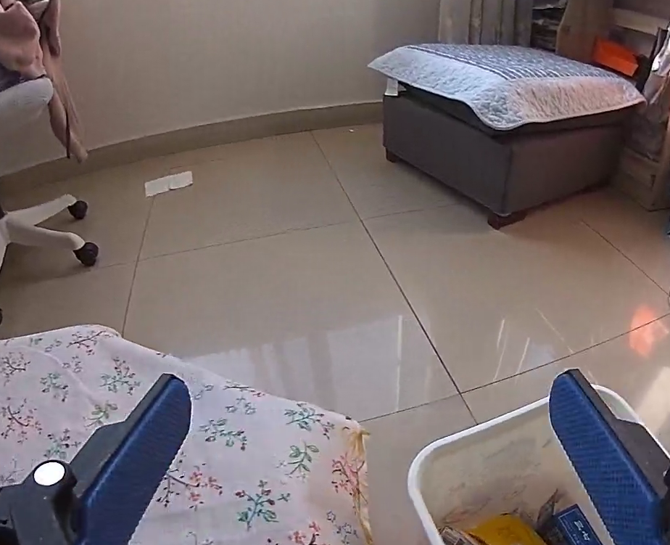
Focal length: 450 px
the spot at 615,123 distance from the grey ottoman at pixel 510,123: 497 millimetres
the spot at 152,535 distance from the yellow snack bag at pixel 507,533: 351 millimetres
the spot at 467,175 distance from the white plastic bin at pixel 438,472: 902 millimetres
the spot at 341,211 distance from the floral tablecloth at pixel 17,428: 962 millimetres
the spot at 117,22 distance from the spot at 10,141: 671 millimetres
